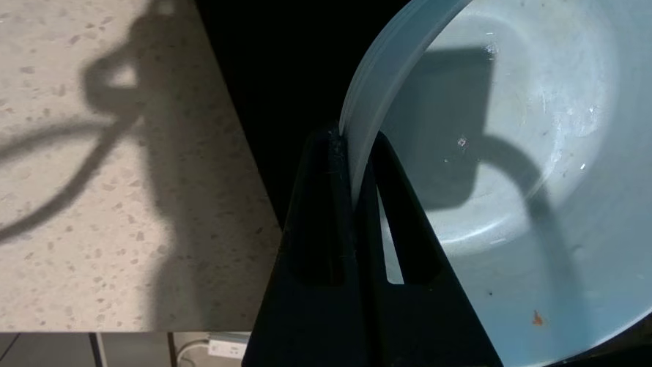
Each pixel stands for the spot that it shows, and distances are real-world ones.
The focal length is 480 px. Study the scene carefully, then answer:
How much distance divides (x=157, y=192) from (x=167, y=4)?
0.254 ft

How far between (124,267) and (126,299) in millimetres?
18

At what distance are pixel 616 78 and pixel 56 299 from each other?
249 millimetres

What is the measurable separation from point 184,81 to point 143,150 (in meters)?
0.04

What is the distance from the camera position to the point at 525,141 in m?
0.18

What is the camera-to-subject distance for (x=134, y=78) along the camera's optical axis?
0.583ft

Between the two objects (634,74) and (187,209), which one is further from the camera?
(187,209)

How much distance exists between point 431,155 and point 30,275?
0.606 feet

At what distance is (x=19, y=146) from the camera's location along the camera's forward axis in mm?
185

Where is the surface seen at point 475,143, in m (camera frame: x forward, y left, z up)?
(0.180, -0.056, 0.015)

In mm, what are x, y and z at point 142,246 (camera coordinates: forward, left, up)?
(210, 82, -28)

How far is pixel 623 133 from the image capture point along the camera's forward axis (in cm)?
16.9

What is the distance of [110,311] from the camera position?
0.22m

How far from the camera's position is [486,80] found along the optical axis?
171 mm

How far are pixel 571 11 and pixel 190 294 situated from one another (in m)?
0.19

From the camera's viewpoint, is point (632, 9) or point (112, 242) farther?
point (112, 242)

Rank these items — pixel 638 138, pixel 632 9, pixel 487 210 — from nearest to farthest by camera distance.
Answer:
pixel 632 9 → pixel 638 138 → pixel 487 210

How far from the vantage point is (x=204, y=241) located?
0.21 metres

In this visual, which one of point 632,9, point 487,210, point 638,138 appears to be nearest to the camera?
point 632,9

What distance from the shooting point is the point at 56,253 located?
0.681 ft

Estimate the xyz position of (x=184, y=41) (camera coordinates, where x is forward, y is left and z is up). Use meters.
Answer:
(0.173, 0.053, 0.053)

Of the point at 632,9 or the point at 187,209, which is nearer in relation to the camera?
the point at 632,9

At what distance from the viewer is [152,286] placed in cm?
21.9
